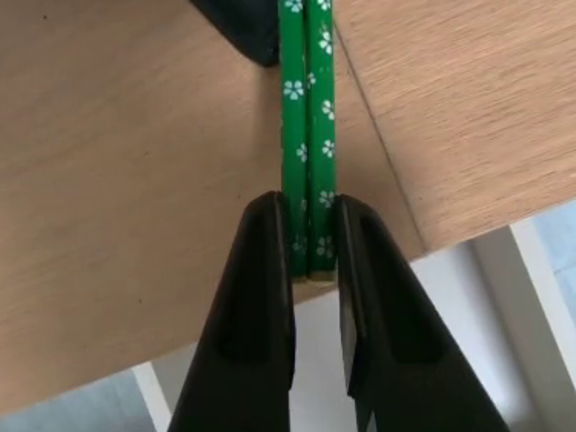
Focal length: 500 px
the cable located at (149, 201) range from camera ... No cable visible
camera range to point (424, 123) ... 13 centimetres
